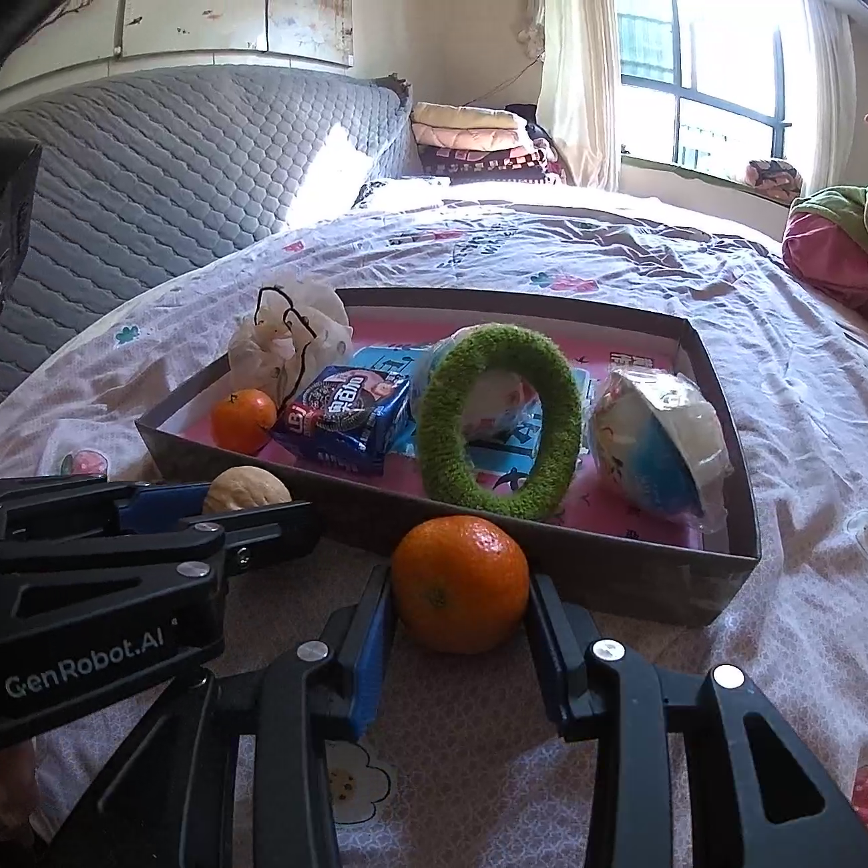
The horizontal direction the blue snack packet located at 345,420 must move in the image to reach the grey shallow box located at 608,573 is right.
If the grey shallow box located at 608,573 were picked up and set down at the tangerine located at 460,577, it would have traveled across the image to the left.
Vertical direction in the photo, the blue snack packet to the grey shallow box located at 608,573: down.
